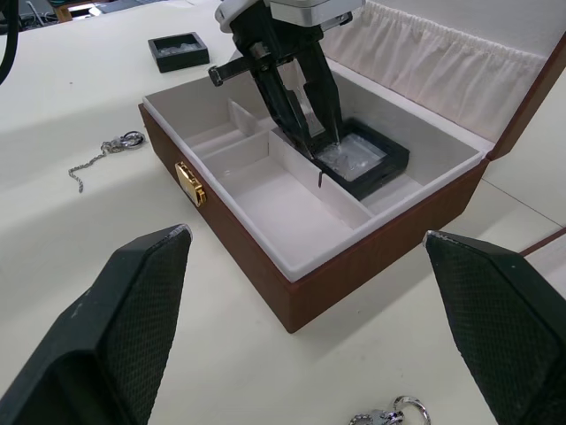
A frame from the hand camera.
- In terms of distance to the camera, which is greater: the point at x=280, y=158 or the point at x=278, y=354? Return JSON.
- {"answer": "point at x=280, y=158"}
- Find which of the point at x=459, y=311 and the point at x=241, y=151 lies farther from the camera. Return JSON.
- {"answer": "point at x=241, y=151"}
- Calculate the distance from the point at x=186, y=131 to the point at x=289, y=198. [cm] Return JSON.
- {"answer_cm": 12.6}
- Please report the distance between the lens and the point at x=289, y=198. [cm] Return JSON.
- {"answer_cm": 27.4}
- How far off is the point at x=280, y=158 from the point at x=492, y=275, in cm? Return JSON.
- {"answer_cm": 23.7}
- Estimate, in the real 3D scene, the distance from the point at x=278, y=354 to the point at x=459, y=311. [cm] Return JSON.
- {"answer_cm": 13.9}
- What depth does the camera see the point at x=492, y=275 at, in cm? Return JSON.
- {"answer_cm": 7.2}
- Taking 80cm as the threshold, is the point at x=186, y=131 beyond it from the camera? Return JSON.
- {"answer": false}
